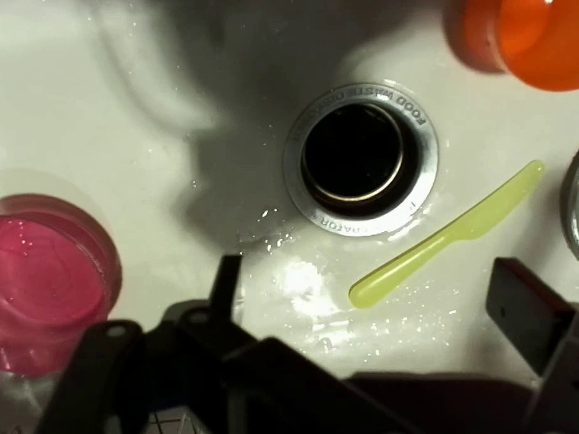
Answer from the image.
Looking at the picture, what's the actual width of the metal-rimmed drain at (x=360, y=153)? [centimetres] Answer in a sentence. The true width of the metal-rimmed drain at (x=360, y=153) is 11 centimetres.
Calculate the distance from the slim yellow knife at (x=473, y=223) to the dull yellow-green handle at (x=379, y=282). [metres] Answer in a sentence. Taking depth into account, the slim yellow knife at (x=473, y=223) and the dull yellow-green handle at (x=379, y=282) are 0.08 metres apart.
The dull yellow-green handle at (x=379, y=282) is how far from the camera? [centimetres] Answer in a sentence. The estimated depth of the dull yellow-green handle at (x=379, y=282) from the camera is 37 centimetres.
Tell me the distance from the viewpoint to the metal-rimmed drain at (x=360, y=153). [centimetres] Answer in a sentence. The distance between the lens and the metal-rimmed drain at (x=360, y=153) is 34 centimetres.
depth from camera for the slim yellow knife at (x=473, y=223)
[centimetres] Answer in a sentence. Measured from the camera, the slim yellow knife at (x=473, y=223) is 35 centimetres away.
